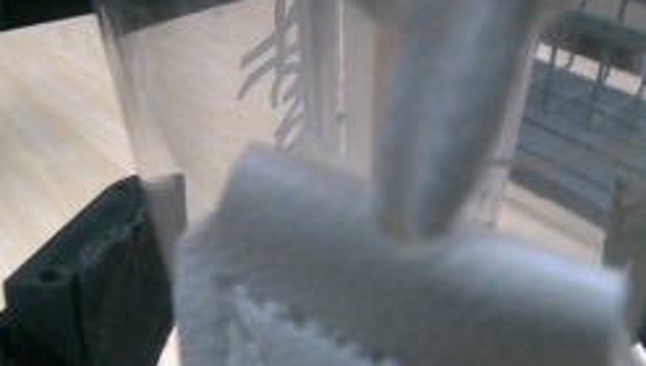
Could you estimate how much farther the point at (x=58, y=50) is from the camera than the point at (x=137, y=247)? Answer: roughly 389 mm
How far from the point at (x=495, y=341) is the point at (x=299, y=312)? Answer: roughly 20 mm
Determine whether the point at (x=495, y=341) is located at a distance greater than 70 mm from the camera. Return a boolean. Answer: false
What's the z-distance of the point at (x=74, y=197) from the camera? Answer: roughly 301 mm
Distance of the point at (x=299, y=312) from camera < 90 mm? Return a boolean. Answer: true
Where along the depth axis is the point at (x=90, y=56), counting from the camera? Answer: roughly 459 mm
